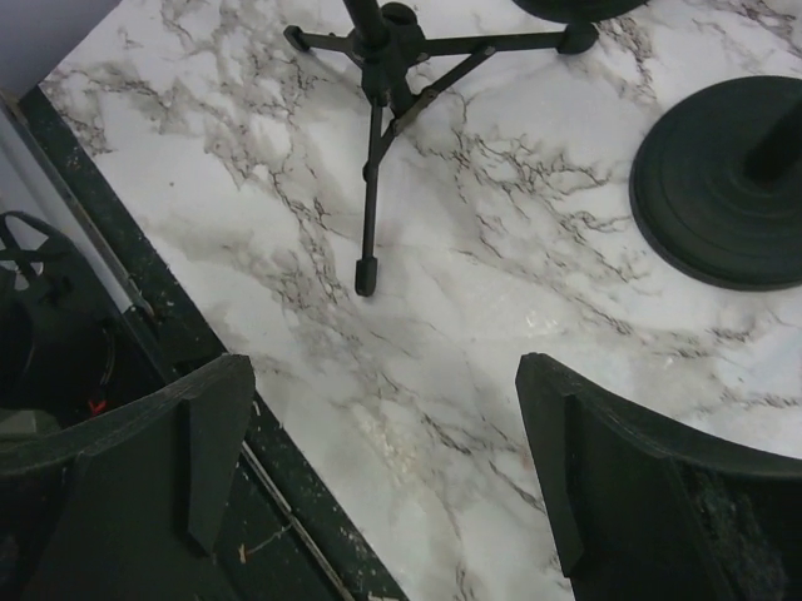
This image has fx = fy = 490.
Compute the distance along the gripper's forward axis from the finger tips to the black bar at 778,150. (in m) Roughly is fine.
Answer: 0.10
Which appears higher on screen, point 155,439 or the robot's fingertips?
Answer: the robot's fingertips
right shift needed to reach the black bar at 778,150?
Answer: yes
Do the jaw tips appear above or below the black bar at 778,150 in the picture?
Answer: below
